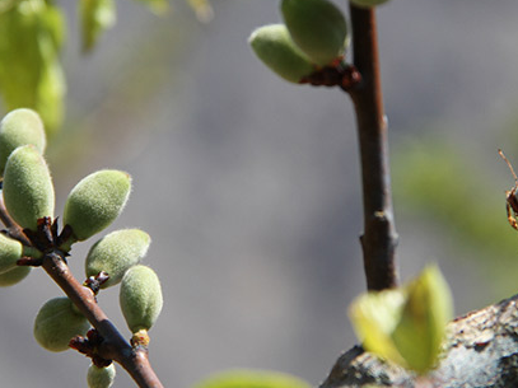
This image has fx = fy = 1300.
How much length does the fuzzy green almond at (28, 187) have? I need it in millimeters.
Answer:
20
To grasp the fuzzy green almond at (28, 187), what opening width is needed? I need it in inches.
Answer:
0.5
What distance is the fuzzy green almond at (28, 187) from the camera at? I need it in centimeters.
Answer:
30.7
